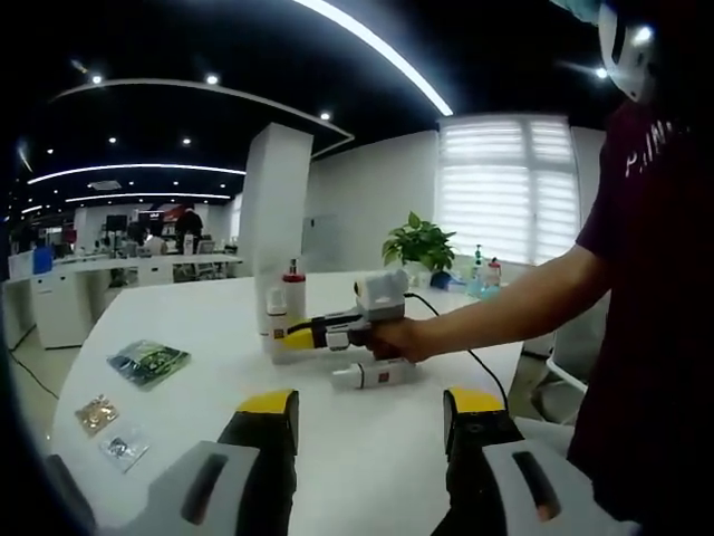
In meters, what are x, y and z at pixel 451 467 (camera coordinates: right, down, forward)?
(0.033, 0.073, 0.068)

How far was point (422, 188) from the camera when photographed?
2.655 m

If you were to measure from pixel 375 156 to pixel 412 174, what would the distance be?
730mm

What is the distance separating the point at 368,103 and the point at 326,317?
9.965 ft

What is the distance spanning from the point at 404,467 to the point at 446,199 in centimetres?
275.4

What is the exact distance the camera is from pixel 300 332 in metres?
0.322

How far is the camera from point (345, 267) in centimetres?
348.3

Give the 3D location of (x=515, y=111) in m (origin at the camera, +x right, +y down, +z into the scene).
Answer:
(1.715, -1.988, 1.766)

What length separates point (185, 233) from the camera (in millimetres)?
2444

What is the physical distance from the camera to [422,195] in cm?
265.9

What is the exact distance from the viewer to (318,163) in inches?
152.02

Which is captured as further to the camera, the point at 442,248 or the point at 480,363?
the point at 442,248

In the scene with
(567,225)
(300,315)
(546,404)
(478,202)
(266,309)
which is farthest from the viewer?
(478,202)

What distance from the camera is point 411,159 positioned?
2.718m

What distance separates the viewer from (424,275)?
1132 millimetres

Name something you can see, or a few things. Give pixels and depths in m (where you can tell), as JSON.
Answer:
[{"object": "white bottle", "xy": [366, 374], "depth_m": 0.289}, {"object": "green packet", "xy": [147, 361]}, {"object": "potted plant", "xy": [418, 243], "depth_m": 1.140}]

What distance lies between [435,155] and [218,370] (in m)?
2.976

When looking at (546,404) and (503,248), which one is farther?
(503,248)
